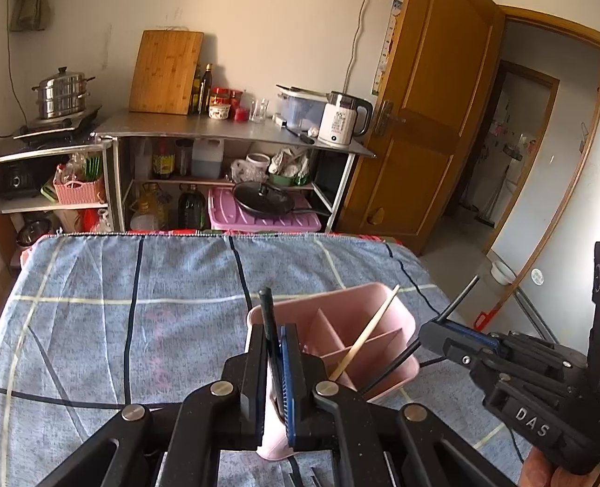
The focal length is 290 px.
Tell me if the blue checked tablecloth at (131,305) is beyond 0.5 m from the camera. No
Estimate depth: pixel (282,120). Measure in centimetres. 133.2 cm
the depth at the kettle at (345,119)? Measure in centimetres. 112.6 cm
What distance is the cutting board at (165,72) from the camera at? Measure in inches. 42.7 in
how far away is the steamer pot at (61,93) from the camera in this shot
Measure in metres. 0.740 m
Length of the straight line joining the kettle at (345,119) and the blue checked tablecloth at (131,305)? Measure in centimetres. 108.7 cm
